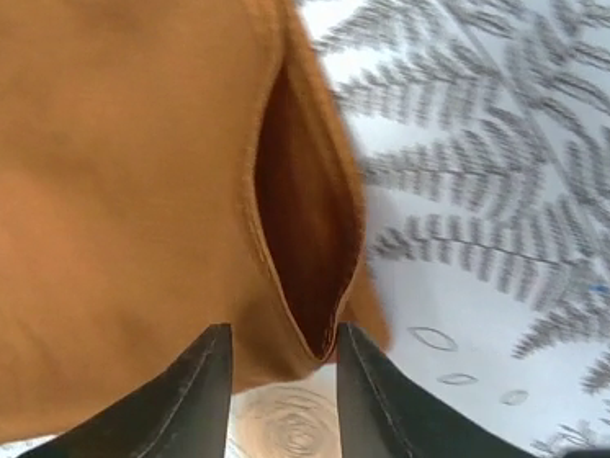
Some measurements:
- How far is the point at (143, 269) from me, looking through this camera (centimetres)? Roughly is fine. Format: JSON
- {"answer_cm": 19}
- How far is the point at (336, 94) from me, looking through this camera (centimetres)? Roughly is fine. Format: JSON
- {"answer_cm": 16}
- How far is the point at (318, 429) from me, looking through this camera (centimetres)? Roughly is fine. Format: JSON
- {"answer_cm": 19}
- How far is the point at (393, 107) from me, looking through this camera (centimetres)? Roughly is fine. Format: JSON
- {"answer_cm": 16}
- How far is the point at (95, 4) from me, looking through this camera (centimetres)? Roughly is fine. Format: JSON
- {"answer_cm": 17}
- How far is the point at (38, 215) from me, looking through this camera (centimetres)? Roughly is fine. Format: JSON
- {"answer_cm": 20}
